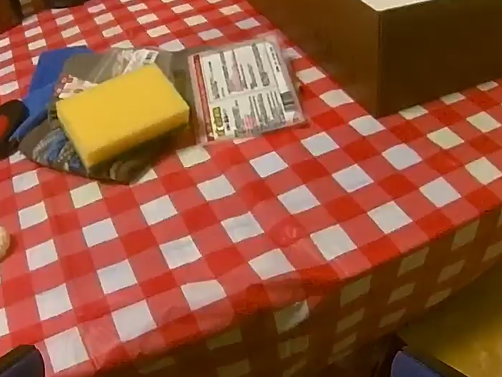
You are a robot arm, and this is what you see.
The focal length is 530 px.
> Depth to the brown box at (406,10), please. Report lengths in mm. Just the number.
424
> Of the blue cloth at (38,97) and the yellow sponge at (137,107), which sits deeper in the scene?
blue cloth
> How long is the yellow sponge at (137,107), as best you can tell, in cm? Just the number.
11.1
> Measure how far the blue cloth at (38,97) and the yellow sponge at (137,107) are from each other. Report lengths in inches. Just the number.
6.6
